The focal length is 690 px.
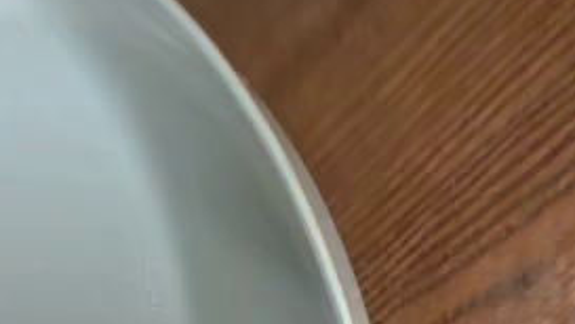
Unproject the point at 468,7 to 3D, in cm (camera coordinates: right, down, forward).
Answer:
(5.1, -4.3, 18.8)

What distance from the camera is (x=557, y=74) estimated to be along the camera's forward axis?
182 millimetres

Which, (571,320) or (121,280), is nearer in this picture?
(121,280)

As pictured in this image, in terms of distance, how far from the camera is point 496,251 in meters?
0.18

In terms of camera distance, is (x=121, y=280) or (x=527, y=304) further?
(x=527, y=304)

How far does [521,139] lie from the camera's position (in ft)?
0.60

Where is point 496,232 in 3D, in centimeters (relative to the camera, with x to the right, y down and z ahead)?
(5.7, 1.9, 18.1)

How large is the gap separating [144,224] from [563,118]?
4.57 inches

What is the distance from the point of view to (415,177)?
0.19 m

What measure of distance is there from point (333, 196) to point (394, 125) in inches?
1.03

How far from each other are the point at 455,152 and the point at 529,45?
0.04m

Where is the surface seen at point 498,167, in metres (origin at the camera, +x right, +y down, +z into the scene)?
(0.058, 0.001, 0.182)

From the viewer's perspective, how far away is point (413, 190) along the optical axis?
18.6 cm

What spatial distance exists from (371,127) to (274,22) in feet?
0.13

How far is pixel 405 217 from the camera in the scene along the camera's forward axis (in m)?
0.19

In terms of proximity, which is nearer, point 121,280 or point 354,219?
point 121,280

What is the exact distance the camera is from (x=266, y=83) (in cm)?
19.6

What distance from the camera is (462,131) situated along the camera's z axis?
7.28 inches

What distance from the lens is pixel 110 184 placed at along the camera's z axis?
0.13 meters

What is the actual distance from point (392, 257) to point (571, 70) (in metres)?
0.07

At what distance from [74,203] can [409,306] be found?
0.09 m
